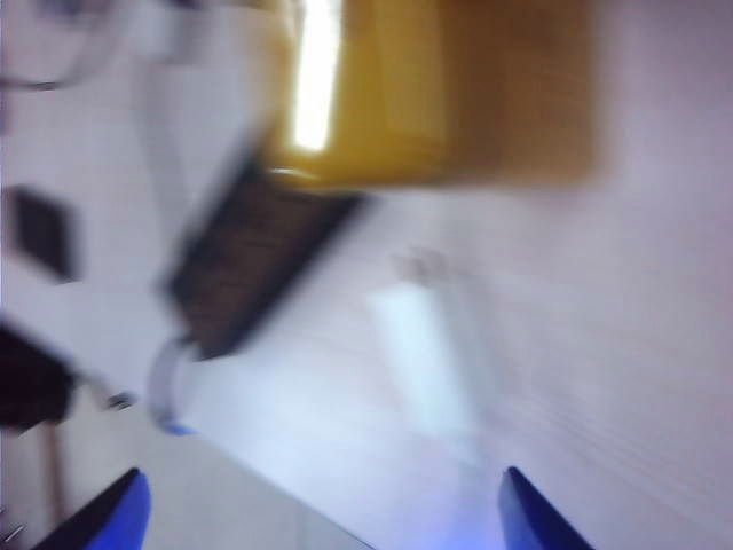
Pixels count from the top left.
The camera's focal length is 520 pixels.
1. Determine the displacement, expressed in the gripper frame, that brings the fingertips to the yellow tin at <435, 93>. Use m.
The fingertips need to go 0.022 meters right, 0.054 meters up and 0.065 meters forward.
2. Distance, please: fingertips to the white charger at <418, 361>. Use m.
approx 0.196 meters
3. Determine if the power strip at <253, 269> is positioned left of the end effector. (yes/no)
Yes
4. What's the camera depth reading for the power strip at <253, 269>? Use m.
Its depth is about 0.320 meters.
